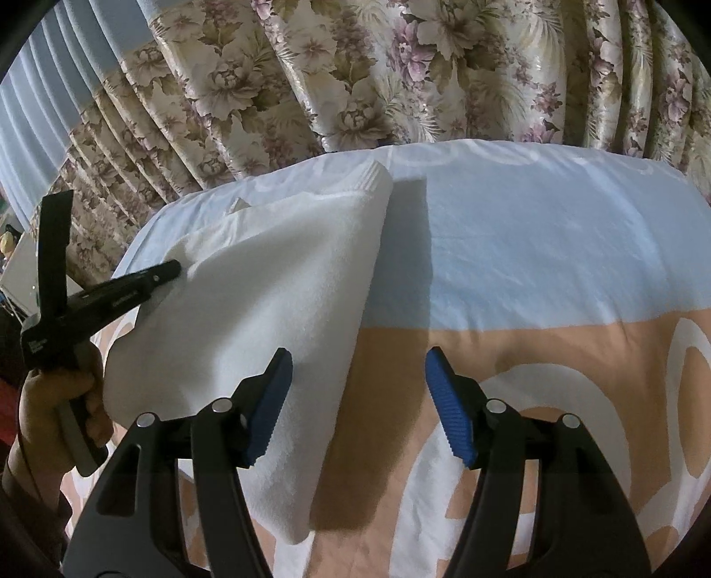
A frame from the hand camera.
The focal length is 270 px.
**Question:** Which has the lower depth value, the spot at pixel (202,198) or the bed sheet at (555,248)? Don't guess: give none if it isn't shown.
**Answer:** In the comparison between the spot at pixel (202,198) and the bed sheet at (555,248), the closer to the camera is the bed sheet at (555,248).

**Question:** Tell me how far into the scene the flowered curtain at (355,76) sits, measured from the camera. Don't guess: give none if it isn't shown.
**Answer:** The estimated depth of the flowered curtain at (355,76) from the camera is 43.1 cm.

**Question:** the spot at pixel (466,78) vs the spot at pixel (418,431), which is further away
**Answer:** Of the spot at pixel (466,78) and the spot at pixel (418,431), the one farther from the camera is the spot at pixel (466,78).

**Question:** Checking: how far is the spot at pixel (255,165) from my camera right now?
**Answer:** The range from the camera to the spot at pixel (255,165) is 55.1 cm.

